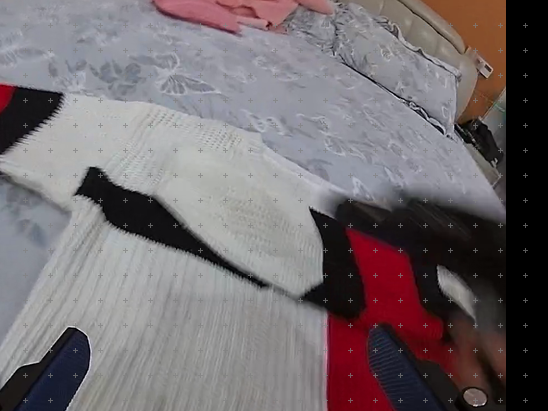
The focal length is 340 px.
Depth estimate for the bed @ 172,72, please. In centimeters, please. Approx. 49.0 centimetres
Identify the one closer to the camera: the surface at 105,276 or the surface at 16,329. The surface at 16,329
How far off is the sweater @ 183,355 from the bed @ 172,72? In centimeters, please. Approx. 42.5 centimetres
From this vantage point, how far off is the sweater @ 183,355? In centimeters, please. Approx. 20.2 centimetres
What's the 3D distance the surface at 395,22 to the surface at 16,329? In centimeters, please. Approx. 181.3 centimetres
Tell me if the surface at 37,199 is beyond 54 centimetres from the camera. No
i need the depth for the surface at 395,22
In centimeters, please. Approx. 141.8 centimetres
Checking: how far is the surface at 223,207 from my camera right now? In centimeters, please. Approx. 32.0 centimetres
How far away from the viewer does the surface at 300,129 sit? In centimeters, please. Approx. 54.2 centimetres
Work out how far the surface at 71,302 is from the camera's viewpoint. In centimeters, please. Approx. 18.9 centimetres
